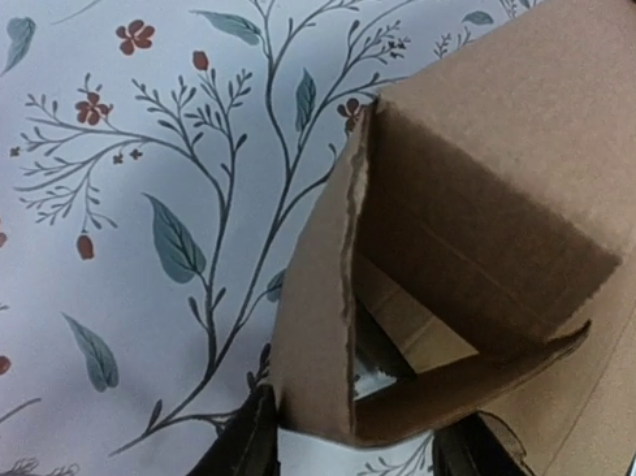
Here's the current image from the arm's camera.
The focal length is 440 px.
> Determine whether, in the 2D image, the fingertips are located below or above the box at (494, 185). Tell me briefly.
The fingertips appear below the box at (494, 185) in the 2D image.
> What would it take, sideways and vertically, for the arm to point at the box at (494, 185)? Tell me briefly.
It needs 21 mm to the right and 58 mm up.
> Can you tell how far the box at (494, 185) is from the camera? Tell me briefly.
Estimated at 66 mm.
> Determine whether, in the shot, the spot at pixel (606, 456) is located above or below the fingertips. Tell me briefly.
In the shot, the spot at pixel (606, 456) is below the fingertips.
